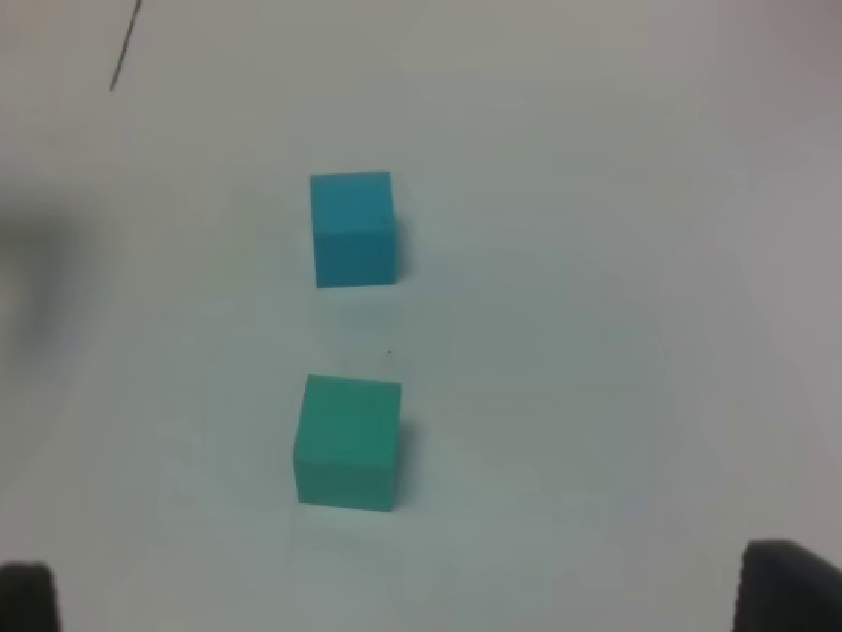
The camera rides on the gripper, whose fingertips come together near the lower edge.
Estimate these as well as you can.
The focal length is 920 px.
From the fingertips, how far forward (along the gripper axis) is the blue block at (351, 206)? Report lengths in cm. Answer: approx. 33.8 centimeters
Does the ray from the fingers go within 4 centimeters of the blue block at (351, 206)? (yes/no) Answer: yes
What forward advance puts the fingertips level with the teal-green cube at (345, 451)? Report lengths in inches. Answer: approx. 8.7 inches
